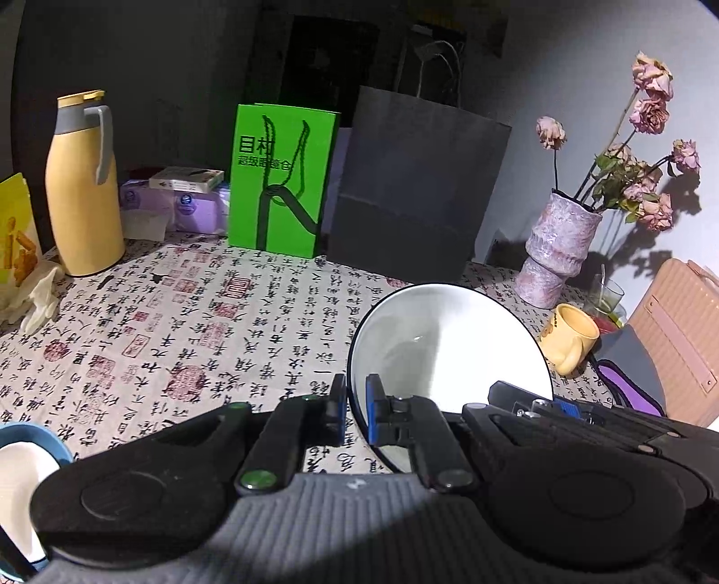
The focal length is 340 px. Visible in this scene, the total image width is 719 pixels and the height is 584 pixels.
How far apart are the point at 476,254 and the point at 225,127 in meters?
2.55

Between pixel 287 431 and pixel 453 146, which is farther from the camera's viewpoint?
pixel 453 146

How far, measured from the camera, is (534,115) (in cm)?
132.1

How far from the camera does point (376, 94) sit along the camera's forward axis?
0.48m

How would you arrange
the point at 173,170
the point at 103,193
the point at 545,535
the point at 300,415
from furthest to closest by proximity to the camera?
the point at 173,170 > the point at 103,193 > the point at 300,415 > the point at 545,535

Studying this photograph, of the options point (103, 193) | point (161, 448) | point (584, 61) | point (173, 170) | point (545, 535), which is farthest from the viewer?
point (584, 61)

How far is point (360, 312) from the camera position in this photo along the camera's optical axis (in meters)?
0.54

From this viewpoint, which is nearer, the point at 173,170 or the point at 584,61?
the point at 173,170

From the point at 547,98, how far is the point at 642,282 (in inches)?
41.47

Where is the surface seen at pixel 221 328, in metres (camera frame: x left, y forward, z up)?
(0.190, 0.441, -0.040)

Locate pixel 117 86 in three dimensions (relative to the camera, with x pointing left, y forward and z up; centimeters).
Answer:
(204.4, 185.9, 181.1)

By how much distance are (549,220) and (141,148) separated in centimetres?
303.9

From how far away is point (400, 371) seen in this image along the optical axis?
0.20 m

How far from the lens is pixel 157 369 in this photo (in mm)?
354

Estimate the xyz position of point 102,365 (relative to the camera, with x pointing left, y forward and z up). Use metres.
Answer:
(0.325, 0.330, -0.083)

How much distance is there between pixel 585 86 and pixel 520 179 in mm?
617

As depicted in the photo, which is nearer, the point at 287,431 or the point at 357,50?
the point at 287,431

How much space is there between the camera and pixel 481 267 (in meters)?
0.77

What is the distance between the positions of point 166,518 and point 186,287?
52.0 centimetres

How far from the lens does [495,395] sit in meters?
0.18

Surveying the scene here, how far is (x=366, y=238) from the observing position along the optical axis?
0.61m

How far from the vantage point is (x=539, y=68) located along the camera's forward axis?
1.23 m

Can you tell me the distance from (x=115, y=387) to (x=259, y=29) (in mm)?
3841
